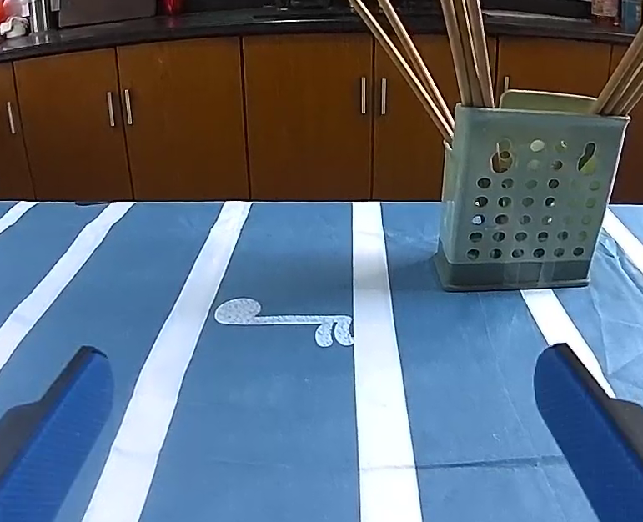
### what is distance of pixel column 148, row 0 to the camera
163.4cm.

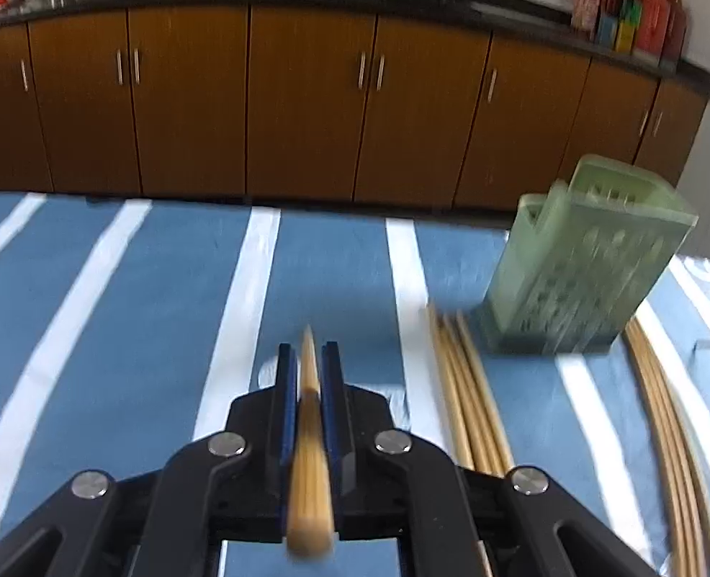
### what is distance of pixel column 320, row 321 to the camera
31.7cm.

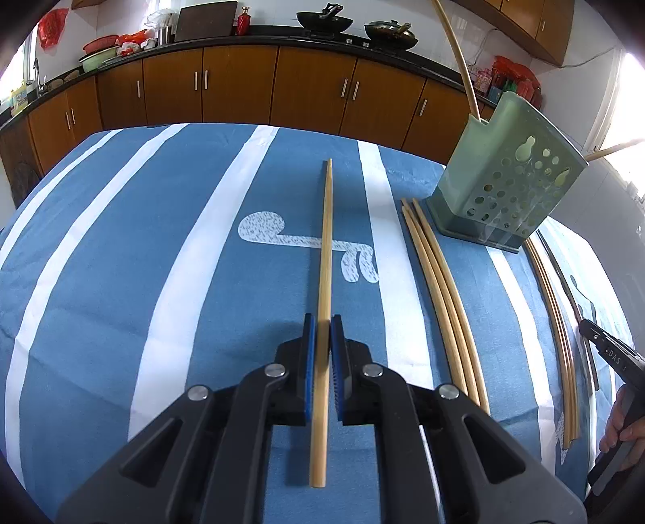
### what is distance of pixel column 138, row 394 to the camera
8.2cm.

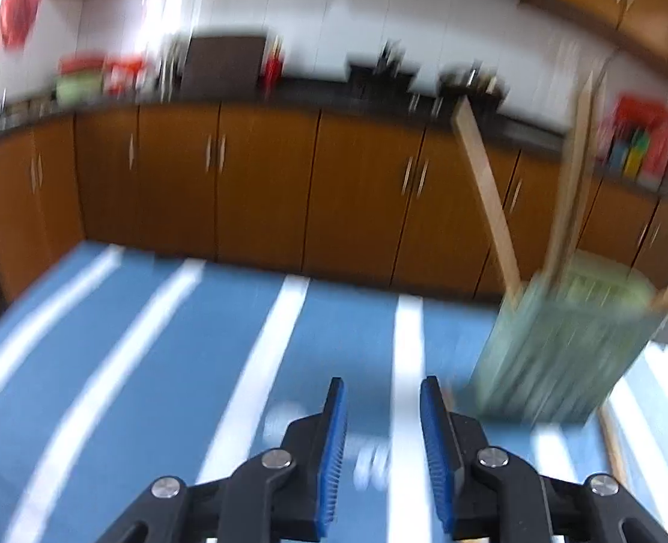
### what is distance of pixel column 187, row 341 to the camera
32.2cm.

